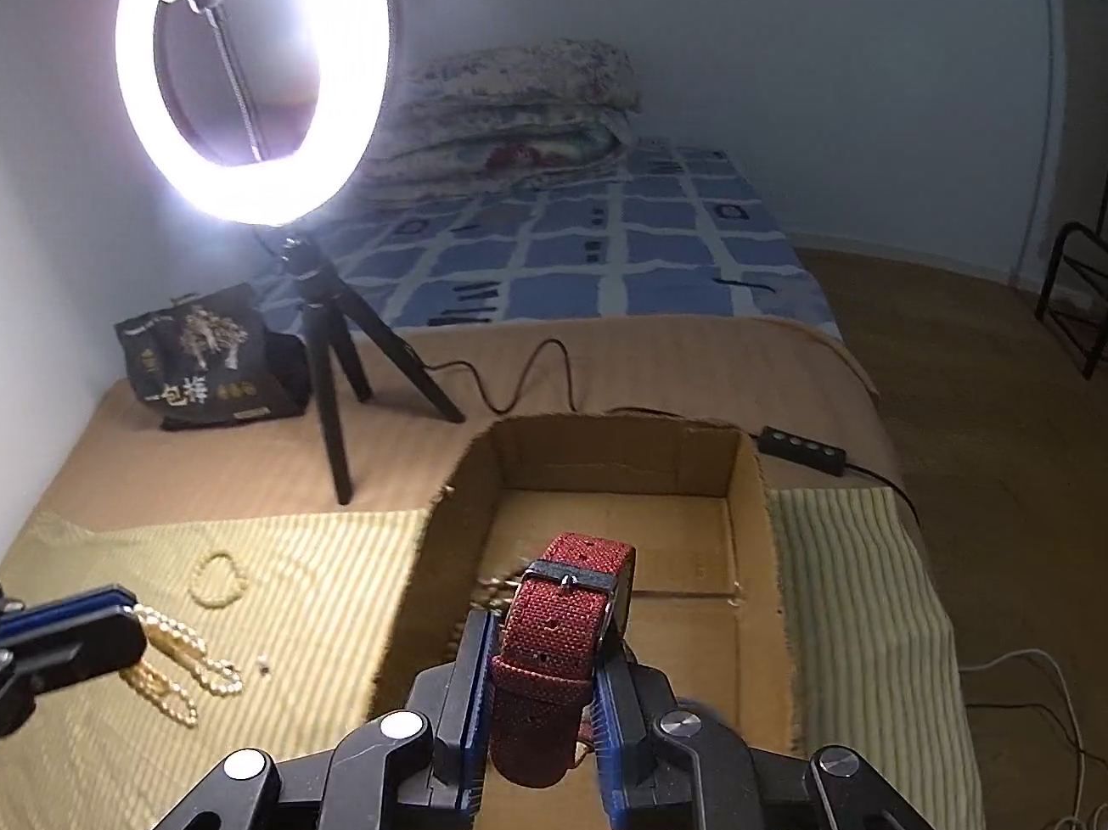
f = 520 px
> Order the black tripod @ [331, 303] and the red-strapped watch @ [572, 598] by distance to the camera: which is closest?
the red-strapped watch
> Order the dark snack bag @ [204, 361] and the cardboard box @ [676, 490] by distance to the camera: which is closest?
the cardboard box
> Quick check: width of the red-strapped watch @ [572, 598] in cm?
around 1.9 cm
